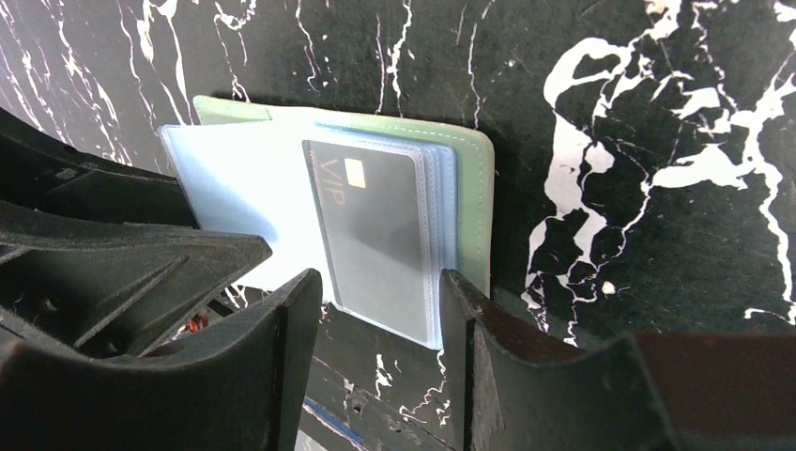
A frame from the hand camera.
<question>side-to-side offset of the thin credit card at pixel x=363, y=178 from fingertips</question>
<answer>0.2 inches left</answer>
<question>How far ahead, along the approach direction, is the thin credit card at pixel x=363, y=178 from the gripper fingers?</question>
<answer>1.2 inches</answer>
